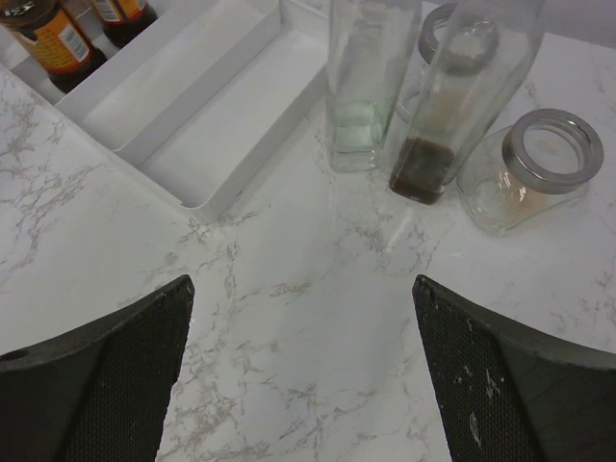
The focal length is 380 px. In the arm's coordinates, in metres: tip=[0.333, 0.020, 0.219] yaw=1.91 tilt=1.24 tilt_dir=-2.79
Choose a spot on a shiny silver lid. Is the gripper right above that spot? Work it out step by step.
Shiny silver lid: pixel (521, 158)
Where the gripper would land: (309, 337)
Error right in the picture ≈ 0.162 m
Error up in the picture ≈ 0.118 m
Picture right, in the arm's axes = (cos(yaw), sin(yaw)) = (cos(1.91), sin(1.91)) = (-0.333, 0.943)
Picture up, in the arm's axes = (-sin(yaw), cos(yaw)) = (-0.943, -0.333)
Move = error right × picture right + error up × picture up = 0.162 × (-0.333, 0.943) + 0.118 × (-0.943, -0.333) = (-0.165, 0.113) m
New position = tip + move = (0.333, 0.020) + (-0.165, 0.113) = (0.168, 0.133) m
Distance to move = √((-0.165)² + 0.113²) = 0.200 m
Lined up (within 0.02 m)? 0.200 ≥ 0.02, so no
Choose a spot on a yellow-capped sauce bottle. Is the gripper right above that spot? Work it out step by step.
Yellow-capped sauce bottle: pixel (41, 24)
Where the gripper would land: (309, 337)
Error right in the picture ≈ -0.245 m
Error up in the picture ≈ 0.272 m
Picture right, in the arm's axes = (cos(yaw), sin(yaw)) = (cos(1.91), sin(1.91)) = (-0.333, 0.943)
Picture up, in the arm's axes = (-sin(yaw), cos(yaw)) = (-0.943, -0.333)
Move = error right × picture right + error up × picture up = -0.245 × (-0.333, 0.943) + 0.272 × (-0.943, -0.333) = (-0.175, -0.322) m
New position = tip + move = (0.333, 0.020) + (-0.175, -0.322) = (0.158, -0.302) m
Distance to move = √((-0.175)² + (-0.322)²) = 0.366 m
Lined up (within 0.02 m)? 0.366 ≥ 0.02, so no
